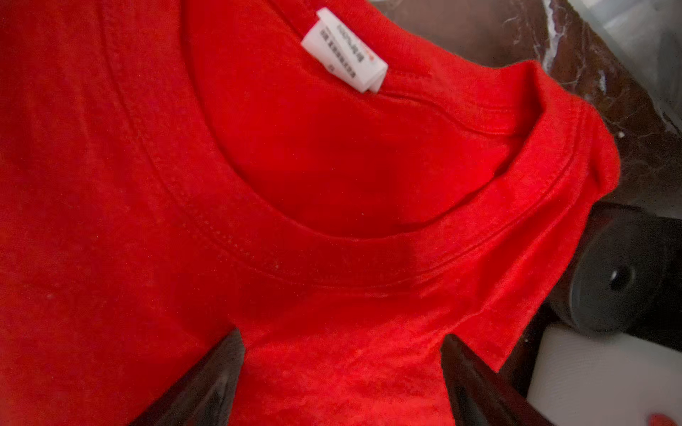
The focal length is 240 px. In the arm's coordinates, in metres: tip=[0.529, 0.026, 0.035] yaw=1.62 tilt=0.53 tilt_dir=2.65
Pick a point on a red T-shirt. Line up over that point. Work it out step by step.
Red T-shirt: at (218, 191)
Where the gripper would land: (335, 345)
Offset right in the picture ~ -0.042 m
Offset up in the picture ~ 0.058 m
Picture right, in the arm's axes = (cos(yaw), sin(yaw)) = (cos(1.62), sin(1.62)) = (-0.049, 0.999)
Picture up, in the arm's axes = (-sin(yaw), cos(yaw)) = (-0.999, -0.049)
Move = offset right * picture right + offset up * picture up = -0.042 * (-0.049, 0.999) + 0.058 * (-0.999, -0.049) = (-0.056, -0.045) m
Goal = tip + move = (0.529, 0.026) + (-0.056, -0.045) = (0.473, -0.019) m
Length of the move = sqrt((-0.056)**2 + (-0.045)**2) = 0.072 m
Lined up before moving (within 0.02 m)? 0.072 >= 0.02, so no
